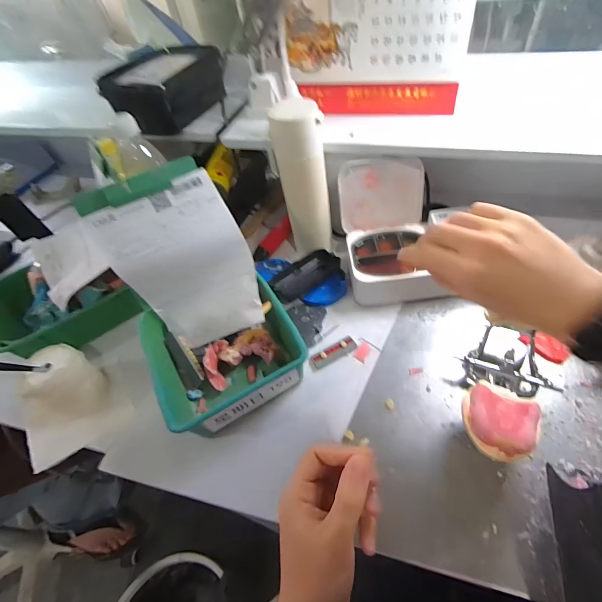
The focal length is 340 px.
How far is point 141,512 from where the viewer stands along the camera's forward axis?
41.05 inches

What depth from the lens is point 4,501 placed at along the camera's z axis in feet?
2.178

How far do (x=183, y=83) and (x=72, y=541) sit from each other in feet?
3.721

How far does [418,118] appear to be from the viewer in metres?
0.479

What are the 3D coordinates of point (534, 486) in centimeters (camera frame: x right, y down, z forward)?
(23.1, 18.3, 31.1)

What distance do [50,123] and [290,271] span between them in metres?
1.641

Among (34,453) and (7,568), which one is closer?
(34,453)

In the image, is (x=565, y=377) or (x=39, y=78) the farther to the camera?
(x=39, y=78)

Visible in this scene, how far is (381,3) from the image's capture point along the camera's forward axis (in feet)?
1.381

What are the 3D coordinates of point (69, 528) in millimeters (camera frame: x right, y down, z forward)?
(-600, 597, 944)

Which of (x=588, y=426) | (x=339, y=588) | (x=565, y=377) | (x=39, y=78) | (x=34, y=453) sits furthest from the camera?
(x=39, y=78)

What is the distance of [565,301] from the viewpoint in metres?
0.224

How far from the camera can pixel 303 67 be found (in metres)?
0.491

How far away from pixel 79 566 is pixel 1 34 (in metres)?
1.562

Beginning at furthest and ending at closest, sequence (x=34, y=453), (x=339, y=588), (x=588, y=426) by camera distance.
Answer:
(x=34, y=453) → (x=588, y=426) → (x=339, y=588)

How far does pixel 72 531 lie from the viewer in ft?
3.093

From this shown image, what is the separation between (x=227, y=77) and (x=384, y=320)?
52.2cm

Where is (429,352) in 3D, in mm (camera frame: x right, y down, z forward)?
(169, 66, 421)

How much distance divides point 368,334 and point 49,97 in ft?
6.028

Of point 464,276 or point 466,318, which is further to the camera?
point 466,318

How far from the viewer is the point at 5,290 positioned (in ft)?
1.762

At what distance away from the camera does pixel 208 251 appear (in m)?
0.438

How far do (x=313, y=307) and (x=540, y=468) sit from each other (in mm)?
325
